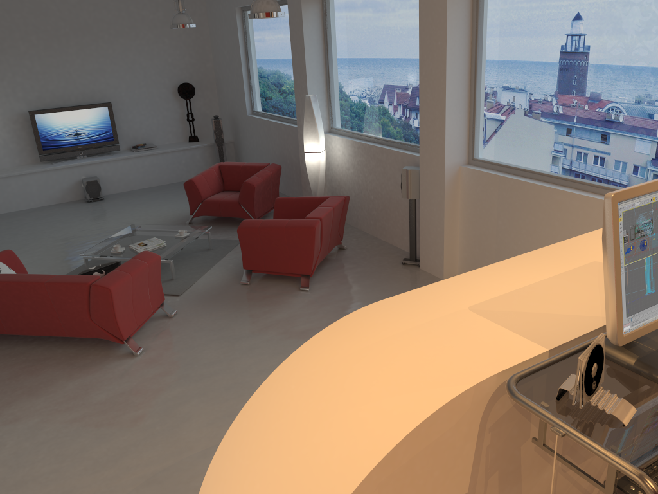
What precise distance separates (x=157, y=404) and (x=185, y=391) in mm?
233

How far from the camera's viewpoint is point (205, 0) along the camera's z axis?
425 inches

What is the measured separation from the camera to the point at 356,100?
731cm

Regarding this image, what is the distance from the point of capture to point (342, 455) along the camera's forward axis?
1339 millimetres

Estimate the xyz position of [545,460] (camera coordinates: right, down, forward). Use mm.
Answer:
(617, 608, 1626)

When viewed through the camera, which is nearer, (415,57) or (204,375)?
(204,375)

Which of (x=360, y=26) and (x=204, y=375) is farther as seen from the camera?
(x=360, y=26)

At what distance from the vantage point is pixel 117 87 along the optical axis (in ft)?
34.4

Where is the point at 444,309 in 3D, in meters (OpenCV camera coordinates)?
(0.35, 0.19, 1.73)

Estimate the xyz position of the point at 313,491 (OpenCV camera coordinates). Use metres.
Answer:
(-0.04, 0.57, 1.33)

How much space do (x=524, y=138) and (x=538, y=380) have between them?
13.5ft

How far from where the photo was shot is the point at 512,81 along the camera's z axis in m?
5.07

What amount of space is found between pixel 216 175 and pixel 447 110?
13.9ft

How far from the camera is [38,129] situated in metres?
9.82

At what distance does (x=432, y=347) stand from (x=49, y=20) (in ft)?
34.1

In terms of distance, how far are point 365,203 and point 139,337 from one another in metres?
3.42

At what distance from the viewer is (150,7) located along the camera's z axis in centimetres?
1038

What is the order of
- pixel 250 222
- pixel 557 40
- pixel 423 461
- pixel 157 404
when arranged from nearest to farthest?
pixel 423 461 → pixel 157 404 → pixel 557 40 → pixel 250 222

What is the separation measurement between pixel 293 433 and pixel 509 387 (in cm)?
55

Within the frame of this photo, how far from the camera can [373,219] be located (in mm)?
7379

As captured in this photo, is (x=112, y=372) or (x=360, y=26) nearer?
(x=112, y=372)

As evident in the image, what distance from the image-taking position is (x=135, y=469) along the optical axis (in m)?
3.65

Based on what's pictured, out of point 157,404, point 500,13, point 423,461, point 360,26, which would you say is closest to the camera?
point 423,461
